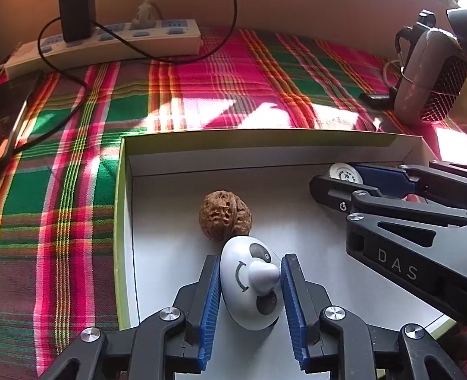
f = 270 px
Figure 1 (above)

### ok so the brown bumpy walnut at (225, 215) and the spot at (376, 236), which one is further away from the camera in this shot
The brown bumpy walnut at (225, 215)

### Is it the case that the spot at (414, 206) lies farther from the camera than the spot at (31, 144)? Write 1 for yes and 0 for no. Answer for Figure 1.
0

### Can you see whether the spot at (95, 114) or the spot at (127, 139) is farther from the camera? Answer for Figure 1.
The spot at (95, 114)

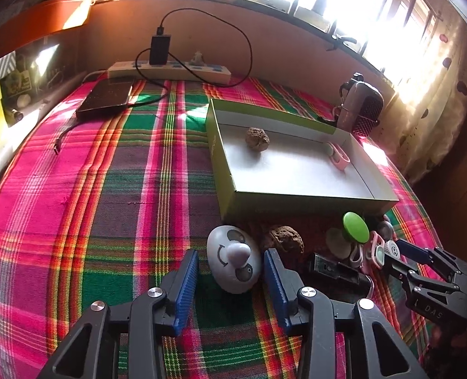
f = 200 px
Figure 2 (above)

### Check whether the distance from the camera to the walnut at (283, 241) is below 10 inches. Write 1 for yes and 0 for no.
1

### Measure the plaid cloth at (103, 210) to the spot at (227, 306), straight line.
Approx. 4.5 inches

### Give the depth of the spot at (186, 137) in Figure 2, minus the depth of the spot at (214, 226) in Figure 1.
3.2 inches

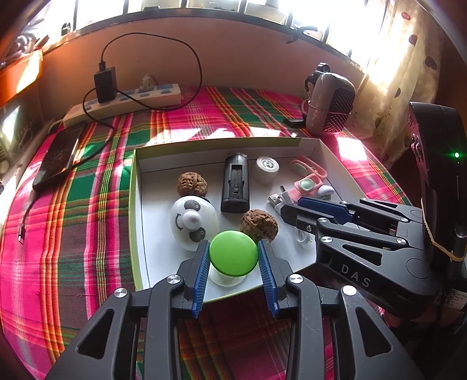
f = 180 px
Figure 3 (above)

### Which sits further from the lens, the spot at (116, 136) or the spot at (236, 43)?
The spot at (236, 43)

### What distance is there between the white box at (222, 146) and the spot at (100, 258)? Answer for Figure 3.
Approx. 6.6 inches

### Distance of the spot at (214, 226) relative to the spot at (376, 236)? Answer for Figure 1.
Approx. 3.0 inches

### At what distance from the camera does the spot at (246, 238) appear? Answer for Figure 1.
Approx. 4.9 inches

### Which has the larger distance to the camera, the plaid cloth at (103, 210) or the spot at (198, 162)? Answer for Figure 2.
The spot at (198, 162)

